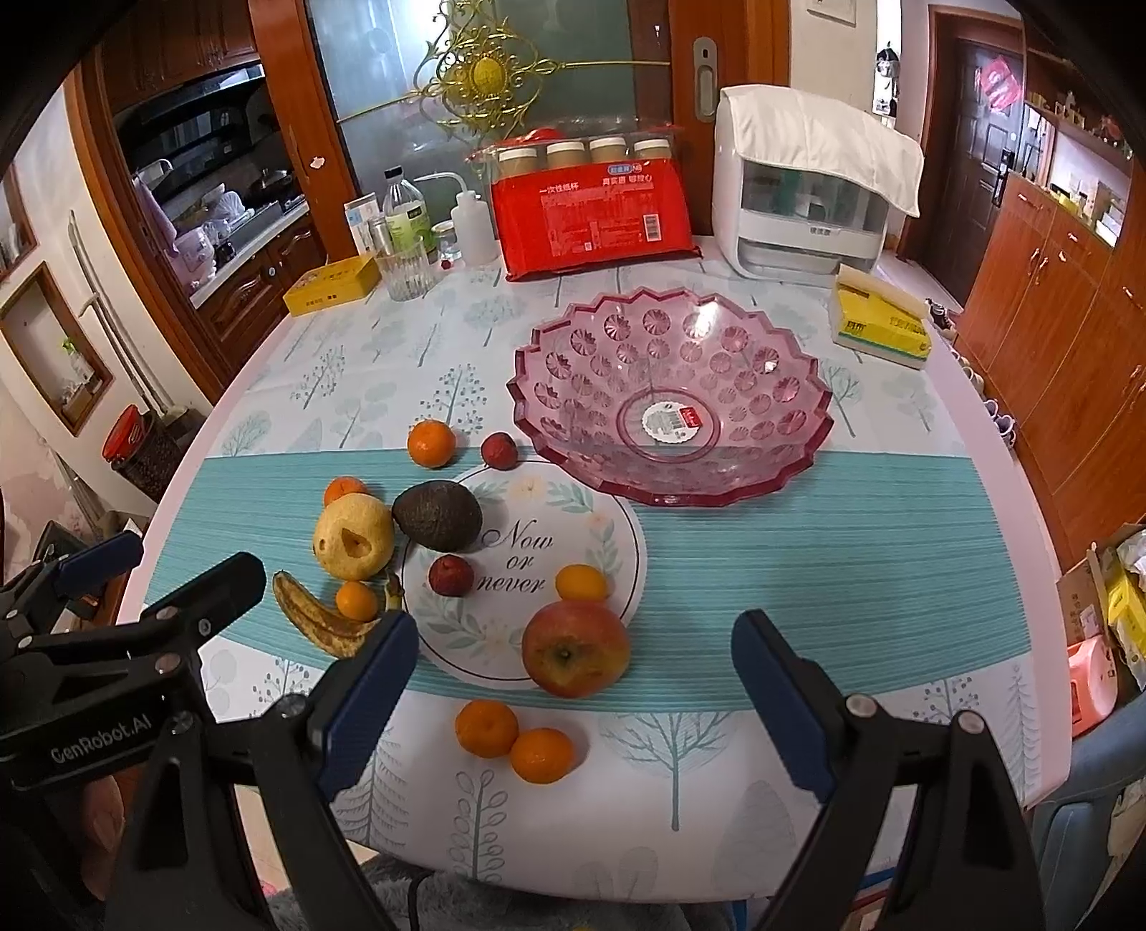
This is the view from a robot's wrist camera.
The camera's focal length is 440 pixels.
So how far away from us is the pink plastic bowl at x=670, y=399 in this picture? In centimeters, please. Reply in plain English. The depth of the pink plastic bowl at x=670, y=399 is 42.2 cm.
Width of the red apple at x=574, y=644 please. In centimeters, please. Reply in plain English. The real-world width of the red apple at x=574, y=644 is close to 6.6 cm.
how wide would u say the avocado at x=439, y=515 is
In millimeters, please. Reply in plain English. The avocado at x=439, y=515 has a width of 54 mm.
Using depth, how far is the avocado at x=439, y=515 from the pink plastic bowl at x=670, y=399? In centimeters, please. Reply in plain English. Between the avocado at x=439, y=515 and the pink plastic bowl at x=670, y=399, the distance is 24.8 cm.
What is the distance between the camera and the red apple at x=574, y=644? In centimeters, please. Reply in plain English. The depth of the red apple at x=574, y=644 is 24.4 cm.
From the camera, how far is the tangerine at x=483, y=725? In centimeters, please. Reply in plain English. Along the camera's viewing axis, the tangerine at x=483, y=725 is 24.0 cm out.
